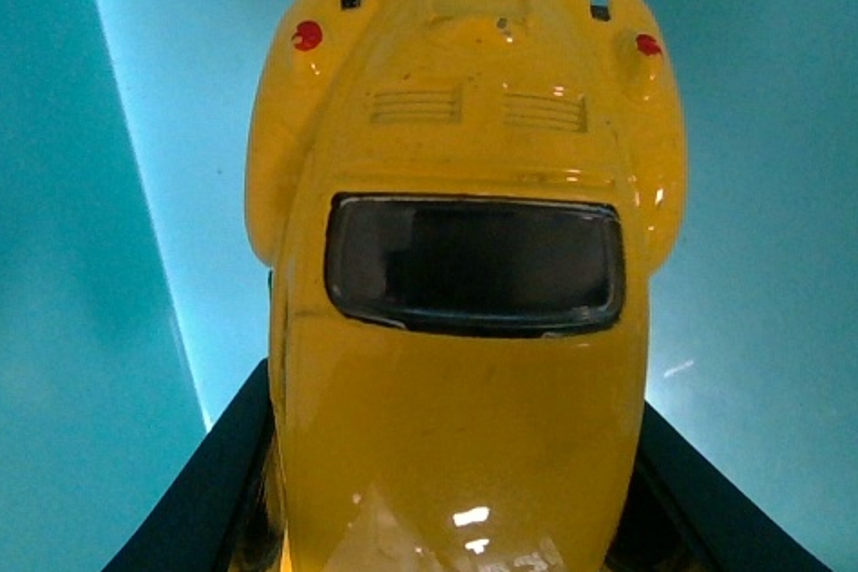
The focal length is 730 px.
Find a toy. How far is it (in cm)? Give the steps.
Location: (467, 183)
Opposite edges: (272, 292), (647, 292)
Span in the image = 647 - 272 = 375 px
Real span ≈ 3.6 cm
Depth = focal length · real span / span in the image = 730 · 3.6 / 375 = 7.0 cm
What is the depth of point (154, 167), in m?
0.187
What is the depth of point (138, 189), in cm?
18.7
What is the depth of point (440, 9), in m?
0.071
